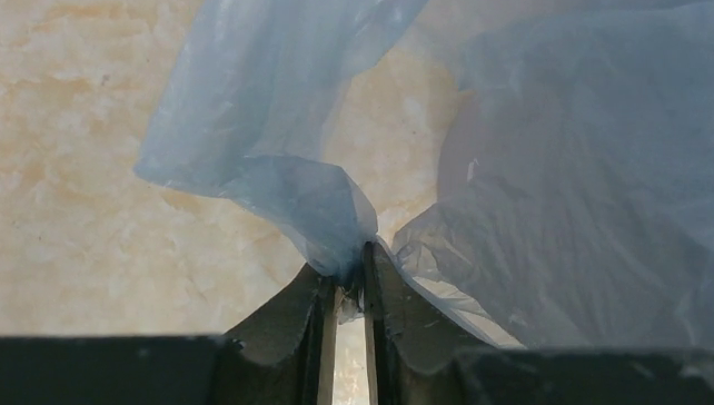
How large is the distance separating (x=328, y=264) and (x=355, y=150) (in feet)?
0.655

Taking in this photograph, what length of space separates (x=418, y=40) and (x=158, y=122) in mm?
182

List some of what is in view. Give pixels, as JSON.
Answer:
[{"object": "trash bag", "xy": [316, 204]}]

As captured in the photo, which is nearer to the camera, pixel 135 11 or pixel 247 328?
pixel 247 328

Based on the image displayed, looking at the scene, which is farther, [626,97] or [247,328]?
[626,97]

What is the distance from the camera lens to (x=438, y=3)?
0.322 meters

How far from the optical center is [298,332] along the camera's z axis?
0.083 m

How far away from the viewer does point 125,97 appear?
0.313 metres

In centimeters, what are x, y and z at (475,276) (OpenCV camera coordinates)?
(7.2, 4.5, 29.6)

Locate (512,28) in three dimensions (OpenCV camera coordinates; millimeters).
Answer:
(104, -117, 322)

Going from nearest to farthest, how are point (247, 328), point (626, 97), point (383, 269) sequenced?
1. point (247, 328)
2. point (383, 269)
3. point (626, 97)

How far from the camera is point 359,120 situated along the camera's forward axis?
12.62 inches

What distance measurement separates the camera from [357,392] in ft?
1.039

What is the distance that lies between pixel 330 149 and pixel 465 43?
4.58 inches

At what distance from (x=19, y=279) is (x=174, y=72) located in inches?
6.62

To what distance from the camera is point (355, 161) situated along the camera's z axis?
1.049 ft

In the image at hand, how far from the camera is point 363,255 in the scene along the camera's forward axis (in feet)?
0.464

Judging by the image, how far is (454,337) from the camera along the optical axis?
3.18 inches
